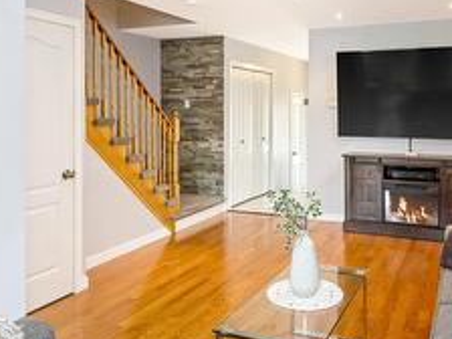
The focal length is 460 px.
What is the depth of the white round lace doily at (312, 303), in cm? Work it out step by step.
Edges: (265, 295), (343, 296)
Physical span ≈ 39.3 cm
Apparent span = √((343 − 265)² + (296 − 295)²) = 78 px
Distance = focal length × physical span / apparent span = 460 × 39.3 / 78 = 231.8 cm
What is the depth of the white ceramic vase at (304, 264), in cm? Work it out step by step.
Edges: (304, 231), (304, 298)
Physical span ≈ 33.5 cm
Apparent span = 298 − 231 = 67 px
Distance = focal length × physical span / apparent span = 460 × 33.5 / 67 = 230.0 cm
